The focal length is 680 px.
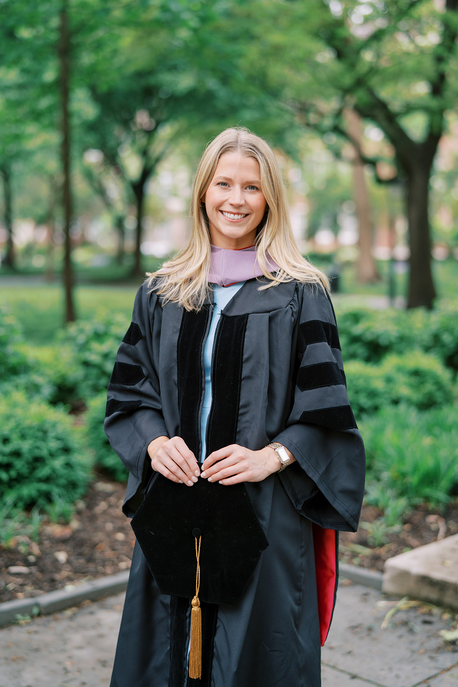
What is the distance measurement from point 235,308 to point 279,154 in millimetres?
20356

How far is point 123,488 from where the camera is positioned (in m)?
5.33

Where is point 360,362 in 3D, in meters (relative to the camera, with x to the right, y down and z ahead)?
(1.35, 0.19, 6.98)

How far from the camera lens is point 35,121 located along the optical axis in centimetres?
1332

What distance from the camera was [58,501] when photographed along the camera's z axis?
4.59 m

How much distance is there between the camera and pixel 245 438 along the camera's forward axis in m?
2.02

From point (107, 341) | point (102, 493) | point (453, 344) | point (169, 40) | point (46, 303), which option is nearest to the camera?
point (102, 493)

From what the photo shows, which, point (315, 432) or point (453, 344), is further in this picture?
point (453, 344)

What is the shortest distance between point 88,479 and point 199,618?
3.16 meters

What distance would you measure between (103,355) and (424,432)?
2956mm

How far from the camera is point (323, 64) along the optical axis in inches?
474

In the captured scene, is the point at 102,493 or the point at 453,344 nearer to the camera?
the point at 102,493

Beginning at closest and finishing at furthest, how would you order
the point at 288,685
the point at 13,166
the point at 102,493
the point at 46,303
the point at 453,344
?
1. the point at 288,685
2. the point at 102,493
3. the point at 453,344
4. the point at 46,303
5. the point at 13,166

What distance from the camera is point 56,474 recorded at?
15.5 ft

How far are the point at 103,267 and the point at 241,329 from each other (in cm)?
3185

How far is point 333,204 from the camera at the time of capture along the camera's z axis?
5095cm

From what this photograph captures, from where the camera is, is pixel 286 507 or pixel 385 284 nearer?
pixel 286 507

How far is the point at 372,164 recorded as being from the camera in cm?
1578

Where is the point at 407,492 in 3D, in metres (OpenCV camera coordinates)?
(1.31, 1.10, 5.02)

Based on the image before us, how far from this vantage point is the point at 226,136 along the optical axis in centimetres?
216

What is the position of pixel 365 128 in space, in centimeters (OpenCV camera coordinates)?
(612, -966, 3060)

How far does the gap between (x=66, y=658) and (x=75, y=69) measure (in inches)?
442

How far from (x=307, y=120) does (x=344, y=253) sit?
38039mm
